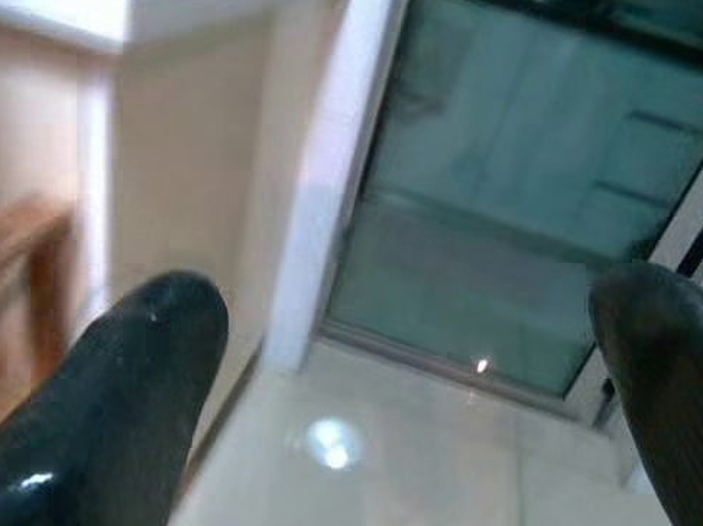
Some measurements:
The spot at (331,468) lies at roughly 40.1 in from the camera.
Between the spot at (265,468) and the spot at (74,207), the more distant from the lens is the spot at (265,468).
The distance separating the spot at (300,177) and the spot at (139,9) is roughly 24.9 in.
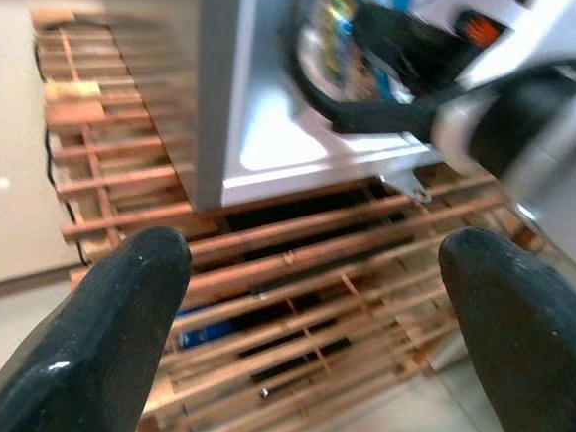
The spot at (167,205) lies at roughly 12.2 in from the camera.
Between the spot at (243,206) and the spot at (87,247), the more distant from the lens is the spot at (243,206).
The distance separating the spot at (243,206) and the spot at (87,247) is roughly 4.8 in.
